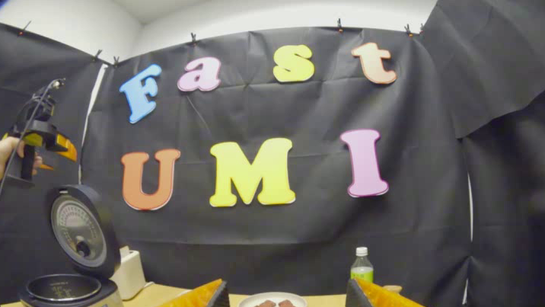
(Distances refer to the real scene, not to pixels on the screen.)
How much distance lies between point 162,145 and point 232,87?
451mm

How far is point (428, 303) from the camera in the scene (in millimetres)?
667

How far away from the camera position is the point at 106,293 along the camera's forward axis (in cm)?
34.4

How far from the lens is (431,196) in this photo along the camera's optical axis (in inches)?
32.27

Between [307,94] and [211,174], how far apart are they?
593 mm

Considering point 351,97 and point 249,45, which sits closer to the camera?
point 351,97

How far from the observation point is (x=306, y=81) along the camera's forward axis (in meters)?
1.120

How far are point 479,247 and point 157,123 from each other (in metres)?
1.582

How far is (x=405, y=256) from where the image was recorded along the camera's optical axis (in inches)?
30.32

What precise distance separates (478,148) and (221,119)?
1.127 m

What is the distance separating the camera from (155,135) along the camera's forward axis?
108.3 centimetres

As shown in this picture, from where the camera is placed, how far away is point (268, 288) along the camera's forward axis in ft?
2.738

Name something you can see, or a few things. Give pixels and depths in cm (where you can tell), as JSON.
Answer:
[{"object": "white toaster", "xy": [130, 273], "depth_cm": 64.6}, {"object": "green-labelled bottle", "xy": [361, 265], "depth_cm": 54.1}, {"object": "rice cooker", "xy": [71, 302]}]

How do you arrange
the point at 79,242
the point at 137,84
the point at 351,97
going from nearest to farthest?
1. the point at 79,242
2. the point at 351,97
3. the point at 137,84

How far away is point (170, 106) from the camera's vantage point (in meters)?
1.143

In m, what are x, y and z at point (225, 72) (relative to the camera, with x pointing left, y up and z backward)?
(0.240, 0.477, -1.183)

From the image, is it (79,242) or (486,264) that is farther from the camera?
(486,264)

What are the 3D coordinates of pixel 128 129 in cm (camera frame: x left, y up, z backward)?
(72.3, 16.2, -107.4)
